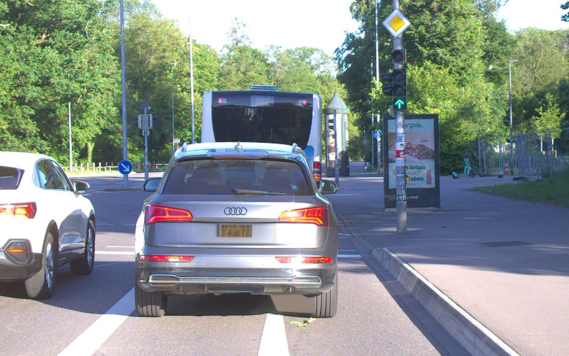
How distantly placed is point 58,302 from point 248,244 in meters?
3.12

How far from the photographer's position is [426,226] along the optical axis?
25275 mm

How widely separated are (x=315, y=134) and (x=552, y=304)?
551 inches

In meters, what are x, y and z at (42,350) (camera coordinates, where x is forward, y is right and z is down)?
(9.51, -1.88, 1.33)

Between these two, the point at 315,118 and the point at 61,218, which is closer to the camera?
the point at 61,218

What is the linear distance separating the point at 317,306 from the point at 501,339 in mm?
2265

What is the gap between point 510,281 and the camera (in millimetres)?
13149

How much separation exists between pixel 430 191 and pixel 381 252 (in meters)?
11.4

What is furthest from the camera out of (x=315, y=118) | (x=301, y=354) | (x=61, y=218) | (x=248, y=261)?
(x=315, y=118)

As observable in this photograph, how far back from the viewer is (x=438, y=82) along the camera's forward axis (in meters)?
75.3

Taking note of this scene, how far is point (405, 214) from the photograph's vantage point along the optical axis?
96.6 ft

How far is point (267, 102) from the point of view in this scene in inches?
983

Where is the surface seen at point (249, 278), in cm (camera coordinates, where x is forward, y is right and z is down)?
(1019, -29, 83)

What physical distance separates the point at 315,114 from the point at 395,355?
14.9 m

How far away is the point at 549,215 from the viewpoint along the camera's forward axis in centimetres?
2578

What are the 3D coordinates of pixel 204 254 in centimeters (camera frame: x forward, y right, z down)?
(1044, -68, 65)

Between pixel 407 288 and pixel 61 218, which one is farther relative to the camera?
pixel 407 288

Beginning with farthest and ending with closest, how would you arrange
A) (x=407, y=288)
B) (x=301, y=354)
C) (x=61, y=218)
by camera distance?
1. (x=407, y=288)
2. (x=61, y=218)
3. (x=301, y=354)

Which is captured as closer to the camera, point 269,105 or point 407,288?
point 407,288

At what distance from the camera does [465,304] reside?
36.7 ft

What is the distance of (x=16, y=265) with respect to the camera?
12.1 metres

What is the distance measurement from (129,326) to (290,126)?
14310 millimetres

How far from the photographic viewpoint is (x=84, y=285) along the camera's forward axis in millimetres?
14430
